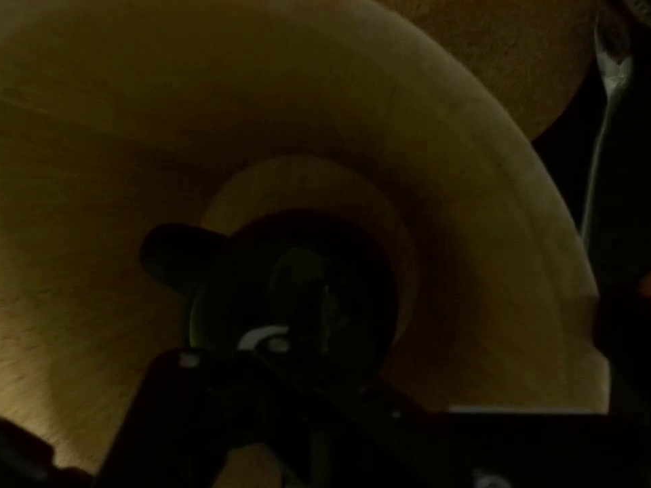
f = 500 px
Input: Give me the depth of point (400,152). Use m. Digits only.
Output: 0.210
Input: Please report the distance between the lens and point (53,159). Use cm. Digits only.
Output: 24.9
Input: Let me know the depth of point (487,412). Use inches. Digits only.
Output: 3.7
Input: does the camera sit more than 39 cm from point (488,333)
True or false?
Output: false
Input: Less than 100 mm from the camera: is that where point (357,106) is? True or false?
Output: false
